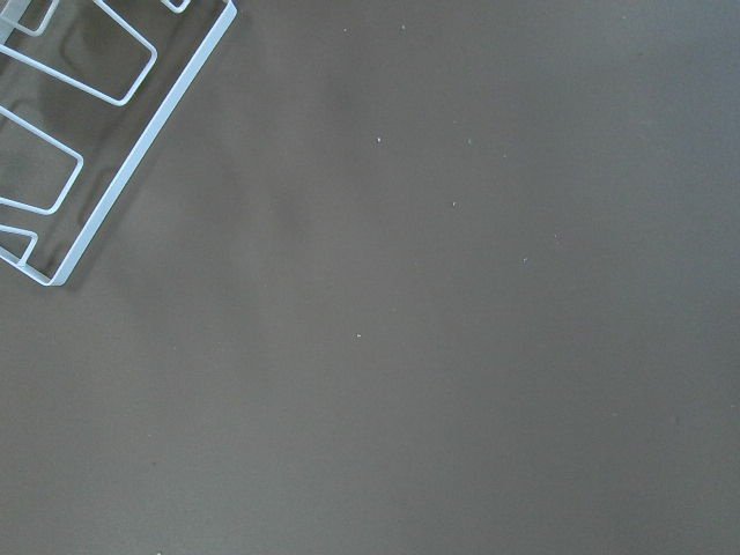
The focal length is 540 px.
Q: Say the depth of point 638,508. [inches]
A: 13.9 in
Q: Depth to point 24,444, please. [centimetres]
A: 36.3 cm
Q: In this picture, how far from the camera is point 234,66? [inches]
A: 14.2 in
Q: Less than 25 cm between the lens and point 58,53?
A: no
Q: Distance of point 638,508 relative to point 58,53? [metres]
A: 0.482 m
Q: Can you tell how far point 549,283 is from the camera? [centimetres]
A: 35.7 cm
